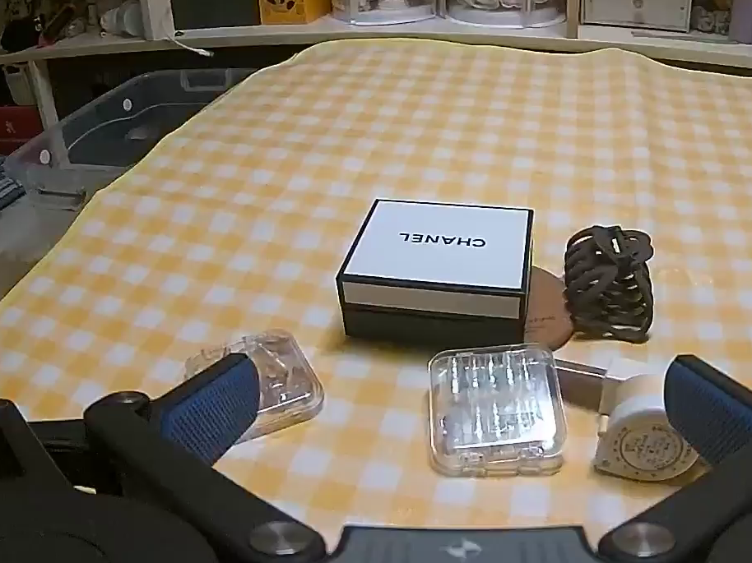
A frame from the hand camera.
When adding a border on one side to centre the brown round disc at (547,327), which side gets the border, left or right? Right.
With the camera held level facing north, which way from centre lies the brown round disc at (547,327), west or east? East.
